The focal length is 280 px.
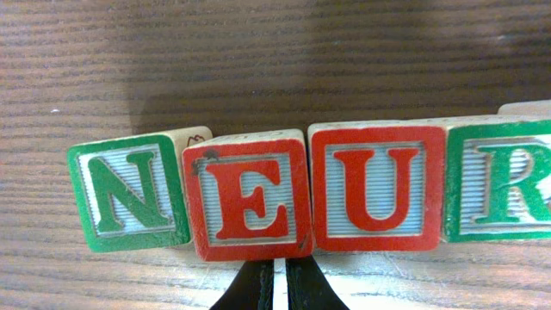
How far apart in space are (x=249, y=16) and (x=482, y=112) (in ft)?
0.266

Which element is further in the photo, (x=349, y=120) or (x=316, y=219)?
(x=349, y=120)

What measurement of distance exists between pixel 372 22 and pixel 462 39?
2.8 cm

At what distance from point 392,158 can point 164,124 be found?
7.5 cm

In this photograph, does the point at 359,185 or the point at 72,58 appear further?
the point at 72,58

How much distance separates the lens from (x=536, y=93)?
8.7 centimetres

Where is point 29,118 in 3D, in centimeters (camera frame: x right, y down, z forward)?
(-9.1, -1.4, 10.2)

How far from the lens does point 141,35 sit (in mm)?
94

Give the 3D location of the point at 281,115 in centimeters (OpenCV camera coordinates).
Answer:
(0.1, -1.3, 9.4)

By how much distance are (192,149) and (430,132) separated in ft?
0.181

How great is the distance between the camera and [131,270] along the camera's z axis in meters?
0.108

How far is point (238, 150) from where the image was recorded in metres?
0.067

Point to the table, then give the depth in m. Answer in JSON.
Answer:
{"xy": [259, 52], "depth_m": 0.092}

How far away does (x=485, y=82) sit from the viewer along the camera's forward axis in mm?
87

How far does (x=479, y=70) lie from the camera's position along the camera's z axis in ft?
0.286

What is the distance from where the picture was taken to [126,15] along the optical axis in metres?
0.093

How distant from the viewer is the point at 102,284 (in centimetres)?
11.0
